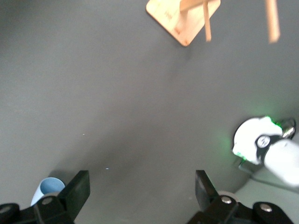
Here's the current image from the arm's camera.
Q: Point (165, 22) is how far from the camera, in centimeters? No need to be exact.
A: approximately 50 centimeters
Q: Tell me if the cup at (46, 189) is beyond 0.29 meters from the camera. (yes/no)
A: yes
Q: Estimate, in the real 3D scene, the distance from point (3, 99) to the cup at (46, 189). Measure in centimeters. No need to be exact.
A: approximately 33 centimeters
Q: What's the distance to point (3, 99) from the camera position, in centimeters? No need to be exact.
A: approximately 50 centimeters
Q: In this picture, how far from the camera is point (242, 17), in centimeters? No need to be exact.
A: approximately 54 centimeters
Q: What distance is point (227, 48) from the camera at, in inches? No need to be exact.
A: approximately 22 inches
